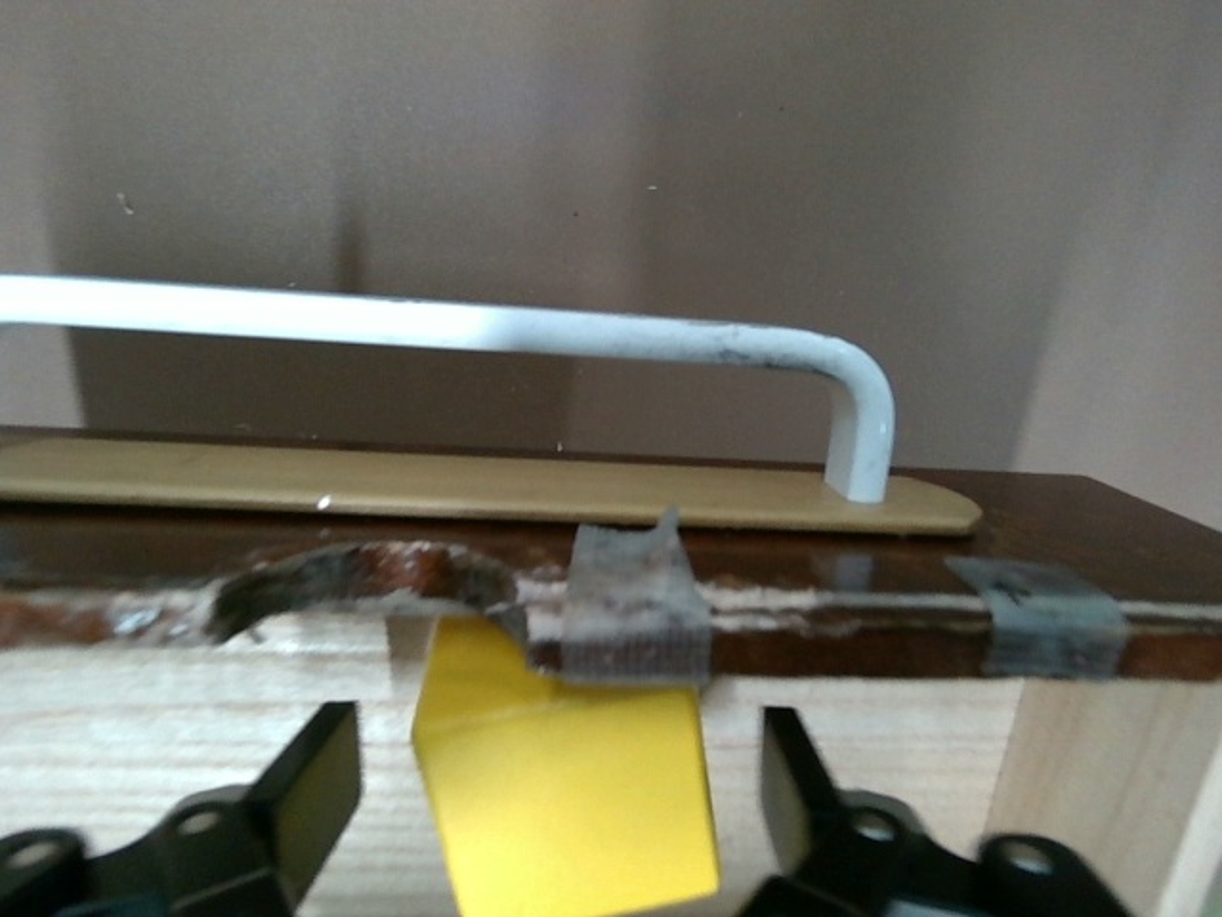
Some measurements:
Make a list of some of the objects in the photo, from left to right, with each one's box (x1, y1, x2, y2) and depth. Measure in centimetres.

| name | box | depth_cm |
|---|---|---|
| white metal handle | [0, 275, 894, 502] | 13.0 |
| yellow cube | [412, 619, 720, 917] | 14.0 |
| gray tape | [561, 510, 710, 684] | 10.3 |
| gray tape | [947, 558, 1128, 678] | 10.6 |

